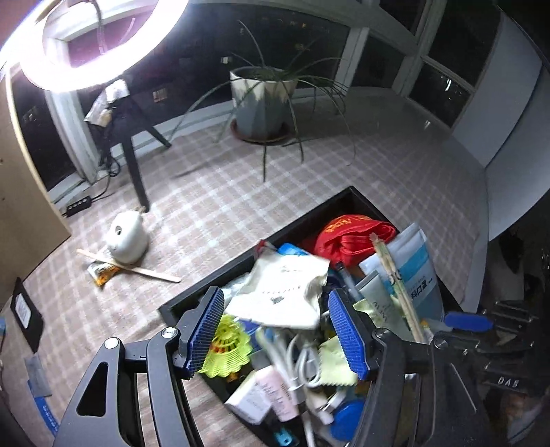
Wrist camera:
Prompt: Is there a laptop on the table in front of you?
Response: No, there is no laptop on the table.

Prompt: Need the farther of the spot at (160,246) and the spot at (300,319) from the camera.
Response: The spot at (160,246)

Prompt: How far is the spot at (160,182) from me, looking through this camera? Spell it out.
Response: Thirty-four centimetres

Prompt: How far into the scene is the spot at (282,292), counting from the camera? Spell it out.
Response: Eighteen centimetres

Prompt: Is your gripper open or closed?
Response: Your gripper is open.

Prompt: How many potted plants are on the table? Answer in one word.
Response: One

Prompt: Is the checked tablecloth at (343,179) further back in the scene than the white gadget at (127,237)? Write 1 for yes and 0 for no.
Response: 1

